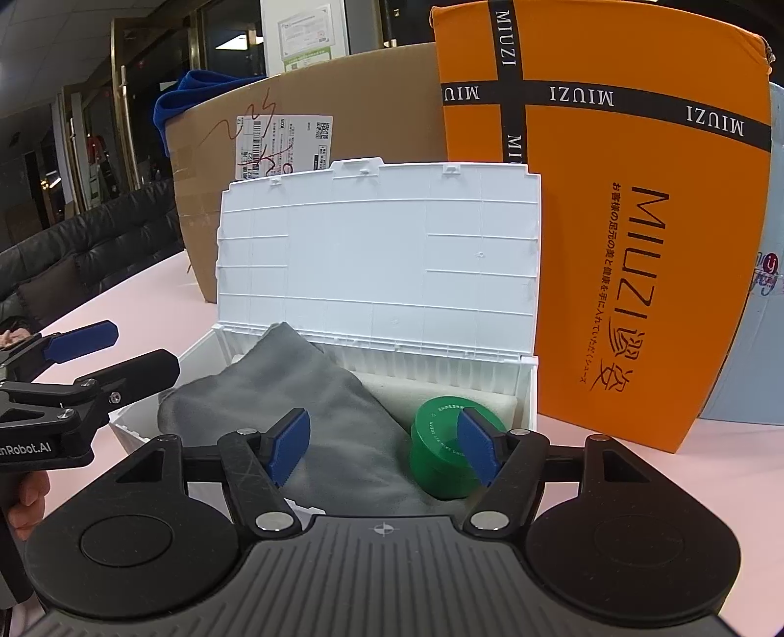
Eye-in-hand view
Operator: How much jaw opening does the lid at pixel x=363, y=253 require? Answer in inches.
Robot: Approx. 4.2 in
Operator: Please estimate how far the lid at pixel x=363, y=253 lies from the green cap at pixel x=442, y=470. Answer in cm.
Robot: Approx. 12.3 cm
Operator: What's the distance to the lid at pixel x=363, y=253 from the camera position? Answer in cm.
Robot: Approx. 20.3 cm
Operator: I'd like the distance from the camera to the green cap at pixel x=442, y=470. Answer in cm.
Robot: Approx. 13.9 cm
